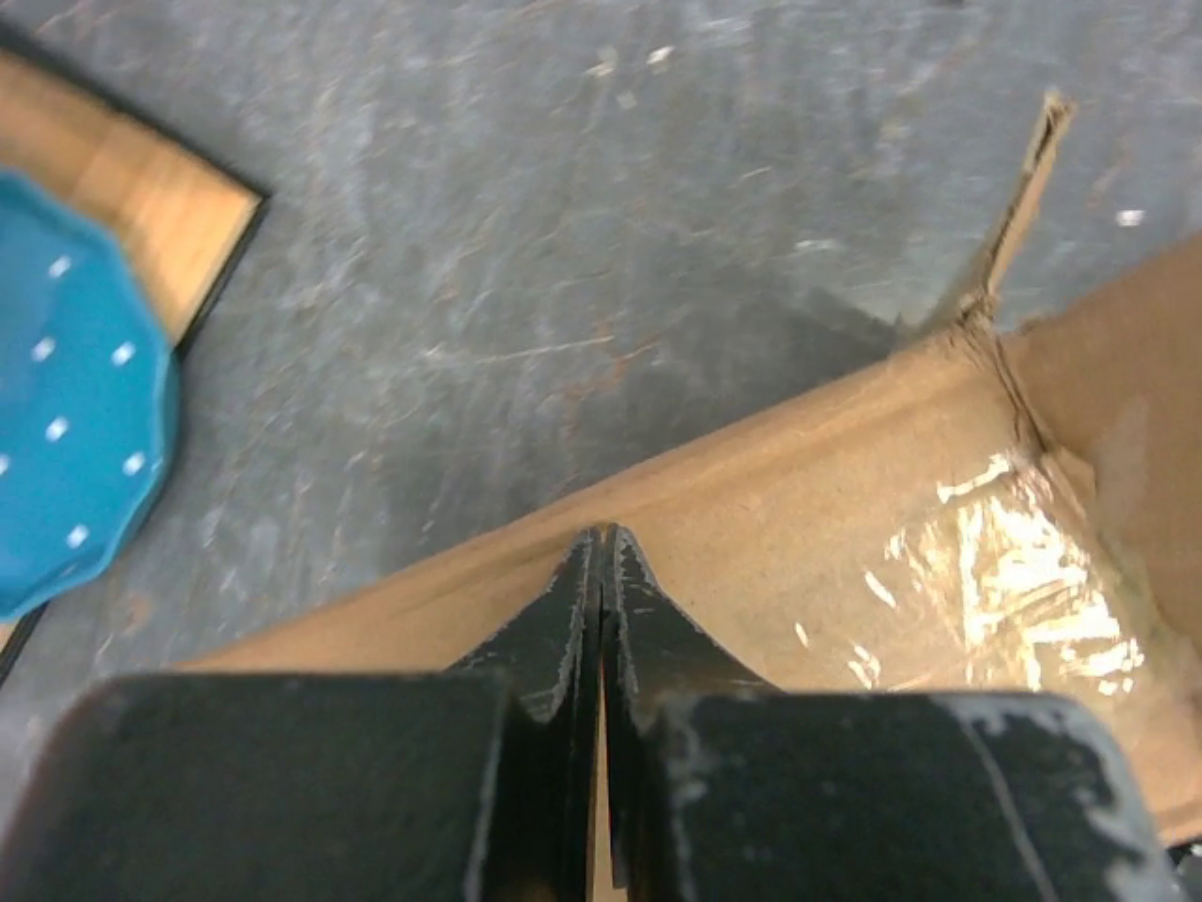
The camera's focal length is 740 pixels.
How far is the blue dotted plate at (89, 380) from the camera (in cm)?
31.3
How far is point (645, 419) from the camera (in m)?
0.319
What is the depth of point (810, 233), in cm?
30.8
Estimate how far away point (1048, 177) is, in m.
0.296
